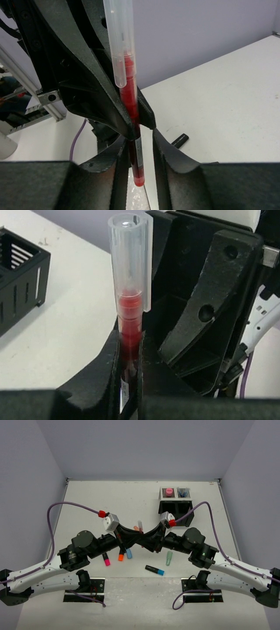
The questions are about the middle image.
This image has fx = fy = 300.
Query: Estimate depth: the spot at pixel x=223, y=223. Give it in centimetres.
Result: 16.5
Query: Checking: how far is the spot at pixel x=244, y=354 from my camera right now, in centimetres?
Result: 47.5
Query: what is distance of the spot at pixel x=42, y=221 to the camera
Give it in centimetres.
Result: 82.2
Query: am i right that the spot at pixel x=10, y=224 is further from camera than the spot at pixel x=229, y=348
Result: Yes.
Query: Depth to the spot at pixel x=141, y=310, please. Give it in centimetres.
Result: 12.2
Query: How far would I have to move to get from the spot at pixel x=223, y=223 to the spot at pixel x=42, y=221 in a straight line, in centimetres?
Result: 76.0
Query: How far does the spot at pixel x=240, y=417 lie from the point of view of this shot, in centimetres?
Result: 3.3
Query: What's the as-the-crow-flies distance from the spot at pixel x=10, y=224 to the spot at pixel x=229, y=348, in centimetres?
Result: 74.9
